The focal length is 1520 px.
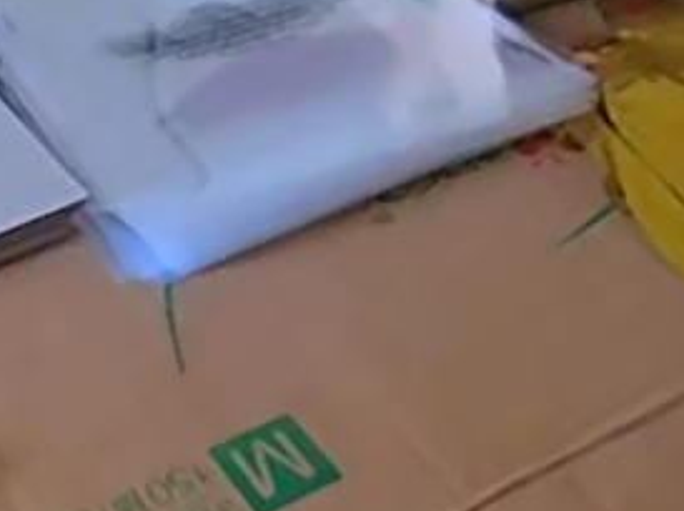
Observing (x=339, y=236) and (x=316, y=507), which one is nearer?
(x=316, y=507)

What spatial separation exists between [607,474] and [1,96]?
11.41 inches

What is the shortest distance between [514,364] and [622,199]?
4.23 inches

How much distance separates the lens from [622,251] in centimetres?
61.6

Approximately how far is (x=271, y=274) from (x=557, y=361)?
112 mm

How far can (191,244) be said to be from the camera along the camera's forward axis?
1.948 ft

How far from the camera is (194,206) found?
607mm

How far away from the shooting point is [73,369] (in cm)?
54.3

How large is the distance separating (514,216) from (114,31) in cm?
19.7

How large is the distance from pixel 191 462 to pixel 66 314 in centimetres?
8.3

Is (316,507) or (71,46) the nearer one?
(316,507)

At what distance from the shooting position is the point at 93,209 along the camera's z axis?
1.929ft

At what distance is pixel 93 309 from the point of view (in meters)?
0.56

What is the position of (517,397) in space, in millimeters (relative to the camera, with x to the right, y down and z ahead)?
(62, 50, 556)

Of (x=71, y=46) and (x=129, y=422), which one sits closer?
(x=129, y=422)

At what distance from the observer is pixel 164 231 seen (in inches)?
23.35

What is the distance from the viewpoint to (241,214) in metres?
0.61

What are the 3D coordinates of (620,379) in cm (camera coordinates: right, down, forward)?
(9.9, 4.4, 56.5)

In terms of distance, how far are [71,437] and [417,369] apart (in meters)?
0.13

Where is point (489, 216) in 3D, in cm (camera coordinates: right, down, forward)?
(5.9, -1.6, 62.5)

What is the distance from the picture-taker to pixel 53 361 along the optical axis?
545mm
